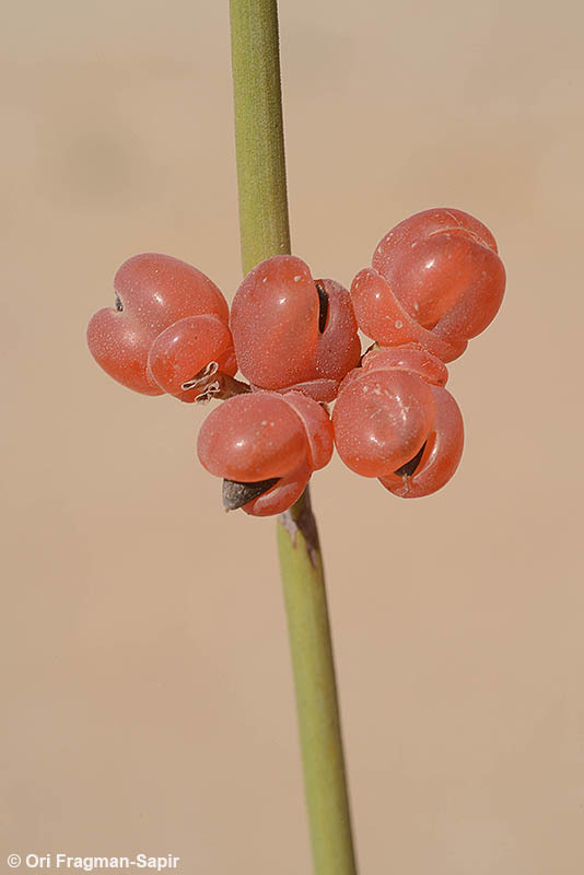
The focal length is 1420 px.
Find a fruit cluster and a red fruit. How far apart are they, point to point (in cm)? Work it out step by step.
Fruit cluster: at (314, 357), depth ≈ 7.0 cm
Red fruit: at (431, 283), depth ≈ 6.8 cm
Gap in the image plane ≈ 0.7 cm
Depth gap = 7.0 − 6.8 = 0.2 cm
Total distance = √(gap in the image plane² + depth gap²) = √(0.7² + 0.2²) = 0.7 cm
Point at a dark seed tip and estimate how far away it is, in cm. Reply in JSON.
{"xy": [244, 491], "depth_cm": 6.8}
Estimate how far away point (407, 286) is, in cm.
6.9
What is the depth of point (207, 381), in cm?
7.2
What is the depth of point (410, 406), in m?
0.066
